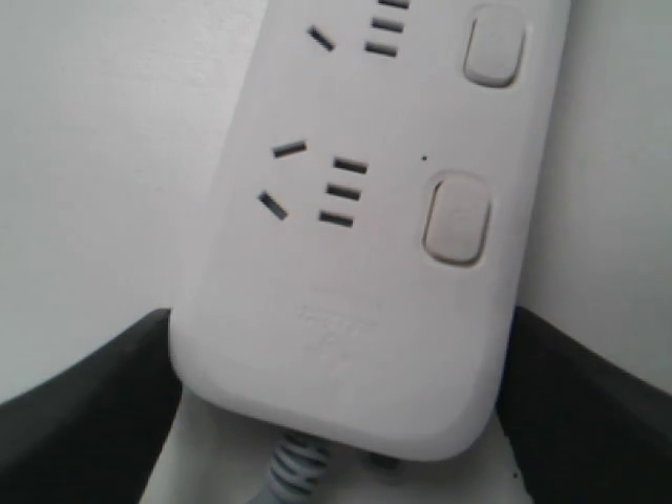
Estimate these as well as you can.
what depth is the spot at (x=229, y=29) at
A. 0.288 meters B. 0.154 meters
B
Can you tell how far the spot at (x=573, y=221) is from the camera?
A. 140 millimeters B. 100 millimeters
A
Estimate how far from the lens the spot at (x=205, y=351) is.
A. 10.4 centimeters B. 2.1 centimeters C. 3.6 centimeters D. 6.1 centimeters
A
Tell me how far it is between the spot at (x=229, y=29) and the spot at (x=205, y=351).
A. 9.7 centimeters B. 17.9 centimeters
A
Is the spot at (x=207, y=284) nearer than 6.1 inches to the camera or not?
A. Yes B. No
A
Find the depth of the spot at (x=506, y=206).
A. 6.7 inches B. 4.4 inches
B
